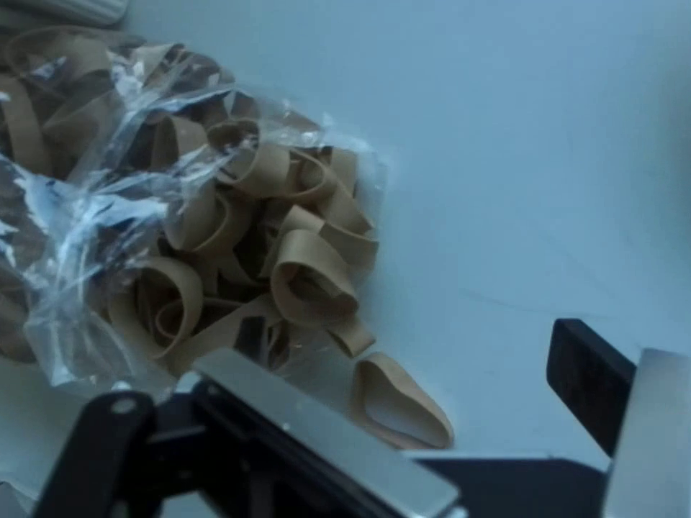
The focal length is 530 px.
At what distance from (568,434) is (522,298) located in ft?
0.18

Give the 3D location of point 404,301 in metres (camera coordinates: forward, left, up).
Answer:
(0.230, -0.025, -0.018)

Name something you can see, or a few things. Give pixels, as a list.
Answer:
- loose rubber band (388, 368)

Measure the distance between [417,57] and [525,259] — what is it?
0.09m

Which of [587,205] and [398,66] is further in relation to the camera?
[398,66]

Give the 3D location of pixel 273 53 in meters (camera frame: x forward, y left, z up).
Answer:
(0.245, 0.034, 0.096)

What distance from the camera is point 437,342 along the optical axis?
226 millimetres

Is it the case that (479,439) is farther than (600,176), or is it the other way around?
(479,439)

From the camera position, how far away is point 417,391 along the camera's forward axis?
0.740 ft

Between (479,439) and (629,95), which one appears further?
(479,439)

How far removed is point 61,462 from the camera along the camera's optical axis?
0.270 feet

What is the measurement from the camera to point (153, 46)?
8.54 inches

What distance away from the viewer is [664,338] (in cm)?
19.7

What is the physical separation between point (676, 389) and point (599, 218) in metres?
0.10

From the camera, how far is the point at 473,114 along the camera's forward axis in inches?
8.45

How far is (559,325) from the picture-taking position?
0.529ft

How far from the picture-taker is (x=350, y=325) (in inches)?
8.65

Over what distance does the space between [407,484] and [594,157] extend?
0.544ft
